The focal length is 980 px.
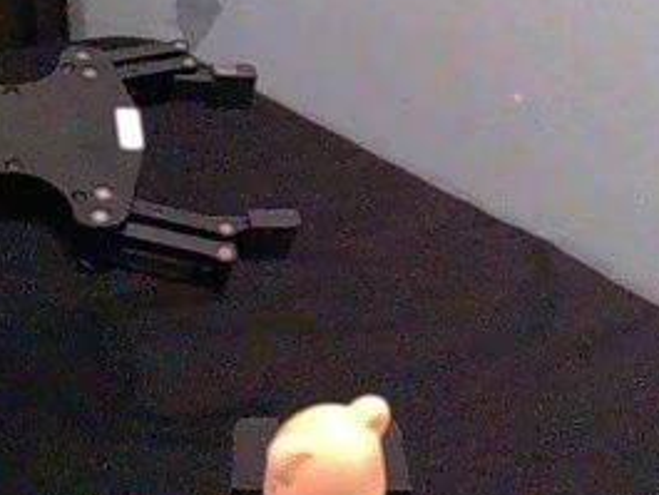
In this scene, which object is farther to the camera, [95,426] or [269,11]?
[269,11]

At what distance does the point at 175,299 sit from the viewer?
1.628 ft

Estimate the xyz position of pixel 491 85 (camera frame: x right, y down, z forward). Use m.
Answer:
(0.095, -0.097, 0.580)

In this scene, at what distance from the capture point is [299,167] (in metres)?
0.640

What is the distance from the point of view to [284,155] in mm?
655

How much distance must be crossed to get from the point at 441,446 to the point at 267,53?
0.409 meters

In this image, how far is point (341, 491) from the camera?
14.3 cm

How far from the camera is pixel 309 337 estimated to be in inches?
18.88

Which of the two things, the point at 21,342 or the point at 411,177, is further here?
the point at 411,177

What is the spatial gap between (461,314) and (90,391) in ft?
0.613

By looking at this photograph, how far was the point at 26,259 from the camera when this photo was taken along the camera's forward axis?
1.699 feet

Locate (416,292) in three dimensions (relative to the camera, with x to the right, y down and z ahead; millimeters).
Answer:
(44, 22, 518)

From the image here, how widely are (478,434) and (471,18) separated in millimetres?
262

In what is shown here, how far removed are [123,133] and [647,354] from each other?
28.1cm

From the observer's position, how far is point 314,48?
698mm

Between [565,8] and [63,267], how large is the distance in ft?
0.992

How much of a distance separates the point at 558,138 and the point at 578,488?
0.721ft

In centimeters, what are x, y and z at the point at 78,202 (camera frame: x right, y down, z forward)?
(-8.1, -1.5, 31.3)

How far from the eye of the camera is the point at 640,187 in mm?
523

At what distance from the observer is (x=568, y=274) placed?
21.27 inches
